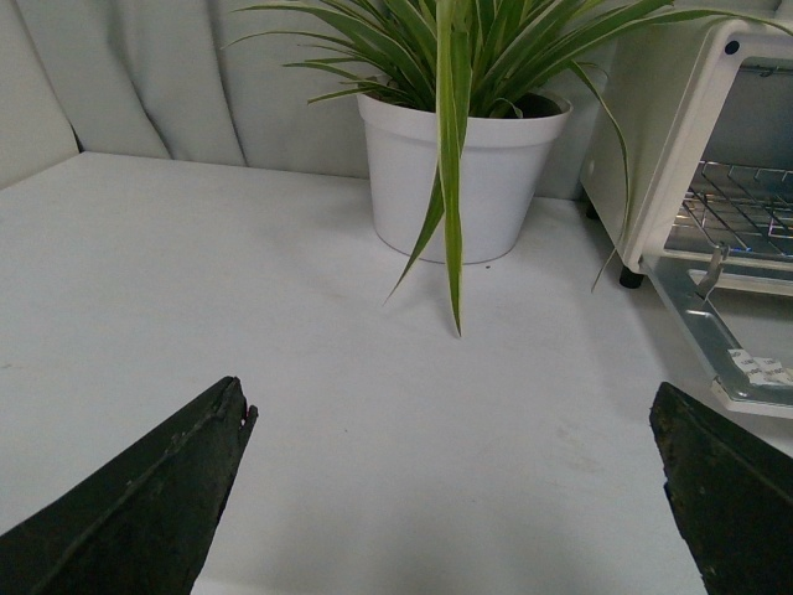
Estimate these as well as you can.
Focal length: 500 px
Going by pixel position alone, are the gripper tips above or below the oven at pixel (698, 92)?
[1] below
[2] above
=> 1
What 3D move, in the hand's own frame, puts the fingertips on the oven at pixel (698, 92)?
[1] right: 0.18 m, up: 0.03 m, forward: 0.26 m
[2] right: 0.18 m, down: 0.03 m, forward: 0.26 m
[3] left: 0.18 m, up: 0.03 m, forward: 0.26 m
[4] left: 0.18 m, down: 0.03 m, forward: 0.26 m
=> 1
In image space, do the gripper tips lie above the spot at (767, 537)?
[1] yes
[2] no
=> 1
